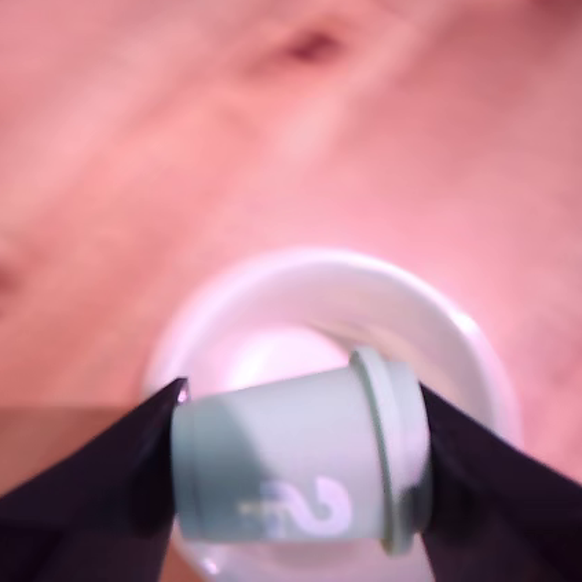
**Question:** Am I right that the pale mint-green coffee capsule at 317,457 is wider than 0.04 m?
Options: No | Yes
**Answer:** No

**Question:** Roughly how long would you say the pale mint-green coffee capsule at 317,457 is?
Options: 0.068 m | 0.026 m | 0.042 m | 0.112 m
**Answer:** 0.042 m

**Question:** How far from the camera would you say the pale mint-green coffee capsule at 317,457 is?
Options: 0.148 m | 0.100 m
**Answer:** 0.100 m

